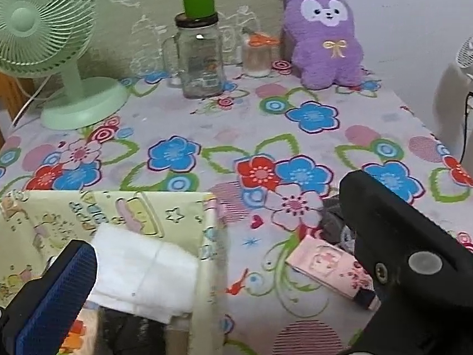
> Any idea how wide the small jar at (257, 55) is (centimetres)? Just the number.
6.6
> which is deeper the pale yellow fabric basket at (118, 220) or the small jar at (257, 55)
small jar
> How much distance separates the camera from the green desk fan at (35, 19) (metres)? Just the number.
0.385
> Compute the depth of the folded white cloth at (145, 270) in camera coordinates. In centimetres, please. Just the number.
22.8
